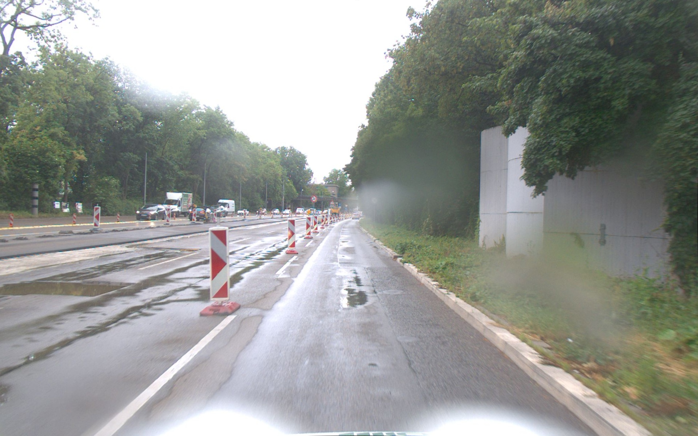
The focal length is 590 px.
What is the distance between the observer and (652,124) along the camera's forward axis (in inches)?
405

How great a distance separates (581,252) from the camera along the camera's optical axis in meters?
14.4

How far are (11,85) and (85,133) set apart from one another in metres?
23.3

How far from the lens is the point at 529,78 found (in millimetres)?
12833

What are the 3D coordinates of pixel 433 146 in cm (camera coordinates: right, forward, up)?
(410, 3043, 335)

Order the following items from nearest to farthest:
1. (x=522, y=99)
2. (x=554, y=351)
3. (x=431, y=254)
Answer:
(x=554, y=351) → (x=522, y=99) → (x=431, y=254)

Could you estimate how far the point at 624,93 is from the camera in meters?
10.4

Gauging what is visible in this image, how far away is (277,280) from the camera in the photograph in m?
13.3

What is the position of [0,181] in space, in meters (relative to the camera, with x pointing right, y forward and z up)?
(-24.45, 40.55, 2.17)

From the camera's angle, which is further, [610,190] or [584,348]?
[610,190]

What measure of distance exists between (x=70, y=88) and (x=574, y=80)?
46.2 m

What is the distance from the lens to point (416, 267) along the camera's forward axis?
621 inches

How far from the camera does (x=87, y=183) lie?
190 ft

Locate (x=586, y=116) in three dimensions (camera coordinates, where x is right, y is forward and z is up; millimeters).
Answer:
(4235, 10725, 1712)

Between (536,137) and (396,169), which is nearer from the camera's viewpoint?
(536,137)

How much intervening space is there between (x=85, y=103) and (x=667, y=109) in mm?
50442

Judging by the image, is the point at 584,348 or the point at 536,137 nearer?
the point at 584,348

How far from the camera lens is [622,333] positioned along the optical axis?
695 centimetres

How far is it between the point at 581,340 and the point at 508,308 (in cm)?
233

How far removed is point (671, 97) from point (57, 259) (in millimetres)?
15889

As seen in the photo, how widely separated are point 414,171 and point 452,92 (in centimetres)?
1260

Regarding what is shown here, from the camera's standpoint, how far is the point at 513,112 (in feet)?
41.4

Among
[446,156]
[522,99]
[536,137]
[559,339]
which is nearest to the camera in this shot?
[559,339]
